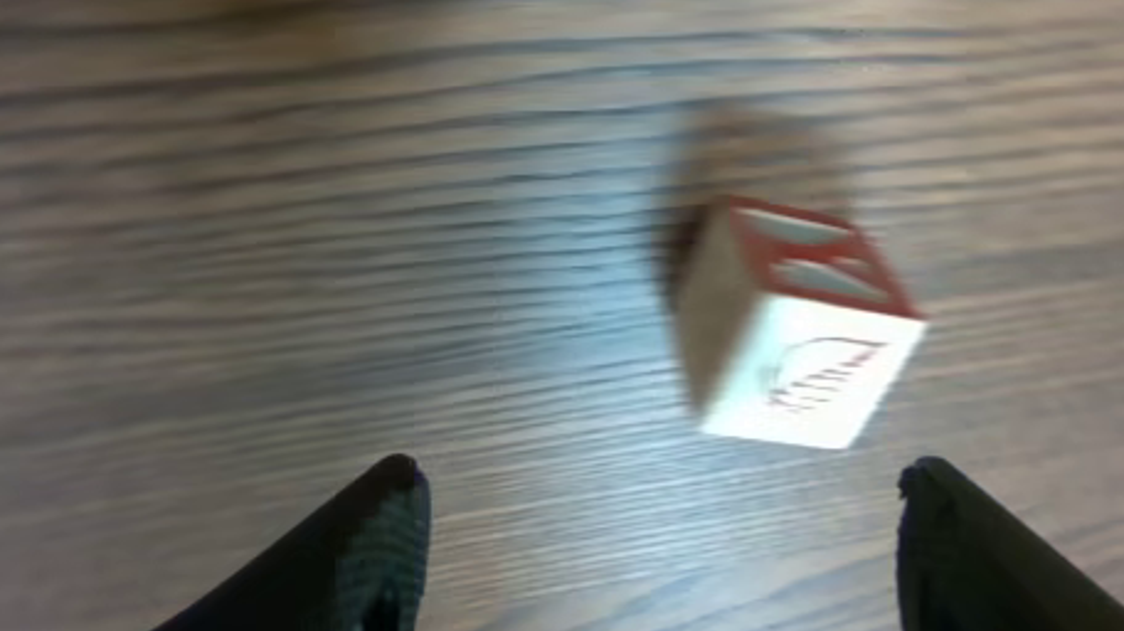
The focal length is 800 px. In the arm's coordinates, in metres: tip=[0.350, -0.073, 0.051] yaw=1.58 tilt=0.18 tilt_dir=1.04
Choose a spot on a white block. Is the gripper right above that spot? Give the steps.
White block: at (802, 324)
Going straight down, the gripper lands at: (600, 231)
Error right in the picture ≈ 0.029 m
Error up in the picture ≈ -0.001 m
Picture right, in the arm's axes = (cos(yaw), sin(yaw)) = (cos(1.58), sin(1.58)) = (-0.009, 1.000)
Picture up, in the arm's axes = (-sin(yaw), cos(yaw)) = (-1.000, -0.009)
Move = error right × picture right + error up × picture up = 0.029 × (-0.009, 1.000) + (-0.001) × (-1.000, -0.009) = (0.001, 0.029) m
New position = tip + move = (0.350, -0.073) + (0.001, 0.029) = (0.351, -0.044) m
Distance to move = √(0.001² + 0.029²) = 0.029 m
Lined up (within 0.02 m)? 0.029 ≥ 0.02, so no
